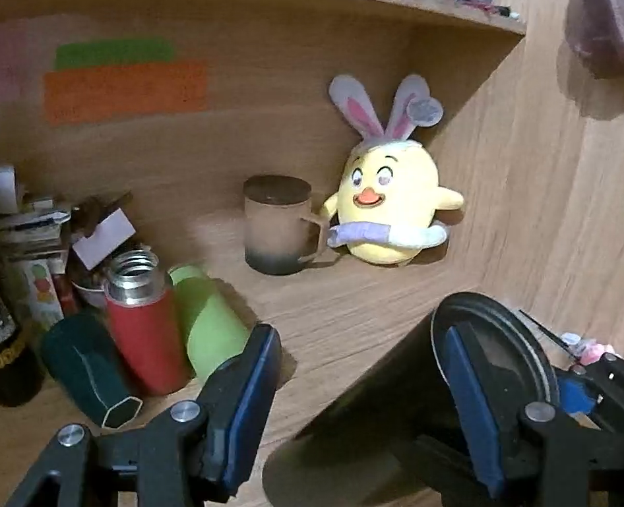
### Tell me how far into the scene the spot at [233, 406] sits, measured from the camera. Write numbers in words.
three inches

### Does this frame include the frosted mug?
yes

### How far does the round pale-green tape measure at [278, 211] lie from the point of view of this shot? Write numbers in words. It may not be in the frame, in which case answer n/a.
n/a

### What is the depth value of the spot at [469, 490]? Write numbers in words.
four inches

